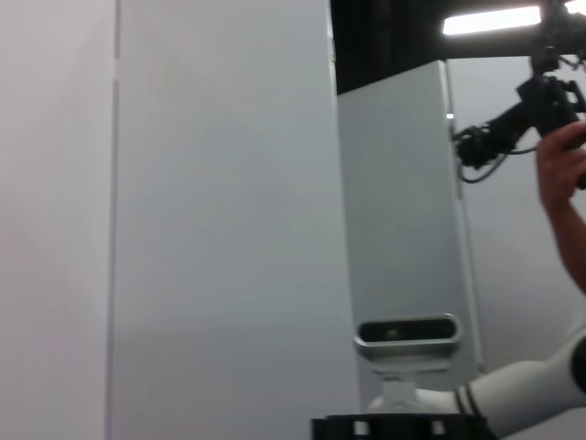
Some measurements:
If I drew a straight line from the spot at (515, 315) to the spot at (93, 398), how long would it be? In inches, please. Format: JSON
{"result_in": 34.2}
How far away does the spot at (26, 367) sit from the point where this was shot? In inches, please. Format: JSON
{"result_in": 25.4}
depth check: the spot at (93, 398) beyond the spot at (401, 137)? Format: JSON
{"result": false}
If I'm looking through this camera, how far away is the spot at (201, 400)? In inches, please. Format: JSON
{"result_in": 31.4}
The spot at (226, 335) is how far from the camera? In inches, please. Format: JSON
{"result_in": 32.2}
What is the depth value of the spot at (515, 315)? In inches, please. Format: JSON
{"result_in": 47.4}
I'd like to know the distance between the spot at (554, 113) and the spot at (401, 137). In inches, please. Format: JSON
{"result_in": 24.5}
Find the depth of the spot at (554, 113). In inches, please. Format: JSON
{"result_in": 29.9}
